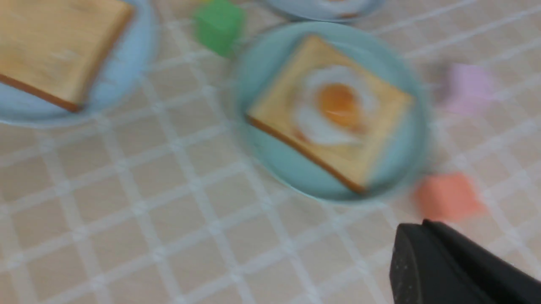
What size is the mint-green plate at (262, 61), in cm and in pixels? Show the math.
True size ≈ 18.7 cm
Opposite edges: (236, 112), (428, 112)
Size in the image = 428 - 236 = 192 px
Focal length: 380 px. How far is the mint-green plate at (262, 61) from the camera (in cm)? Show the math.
Depth = focal length · true size / size in the image = 380 · 18.7 / 192 = 37.0 cm
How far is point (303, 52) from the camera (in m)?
0.373
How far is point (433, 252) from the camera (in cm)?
9.8
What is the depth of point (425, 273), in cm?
9.0
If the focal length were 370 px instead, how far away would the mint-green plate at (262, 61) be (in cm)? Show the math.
Depth = focal length · true size / size in the image = 370 · 18.7 / 192 = 36.0 cm
